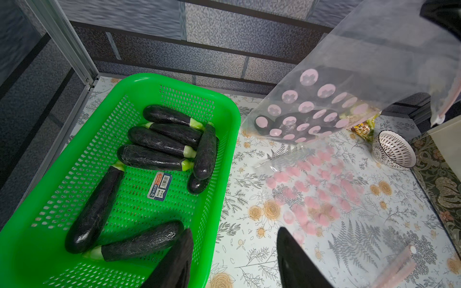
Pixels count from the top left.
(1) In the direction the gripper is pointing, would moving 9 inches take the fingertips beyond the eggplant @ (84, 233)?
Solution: Yes
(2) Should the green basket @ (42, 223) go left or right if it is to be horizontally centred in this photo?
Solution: Right
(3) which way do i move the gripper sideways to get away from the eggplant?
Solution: Right
